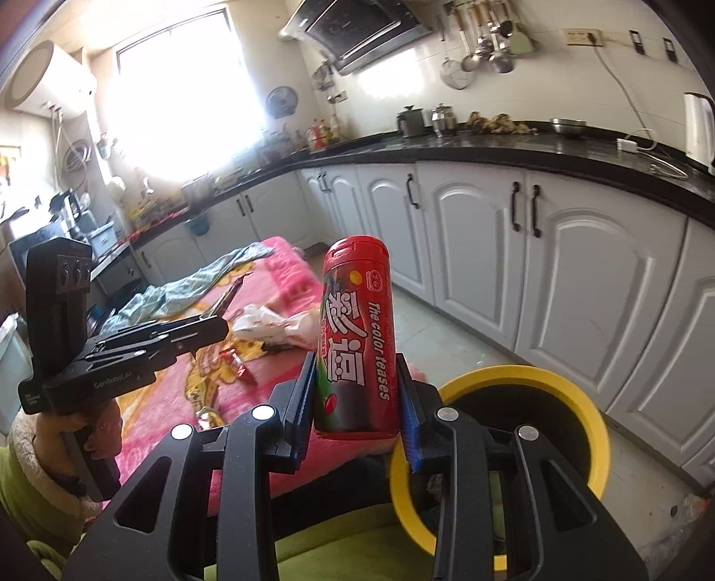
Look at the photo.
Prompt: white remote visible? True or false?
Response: false

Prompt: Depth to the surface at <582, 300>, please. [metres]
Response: Roughly 0.484 metres.

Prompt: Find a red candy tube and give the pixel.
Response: <357, 331>

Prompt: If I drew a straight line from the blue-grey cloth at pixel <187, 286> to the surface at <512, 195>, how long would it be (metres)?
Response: approx 0.919 metres

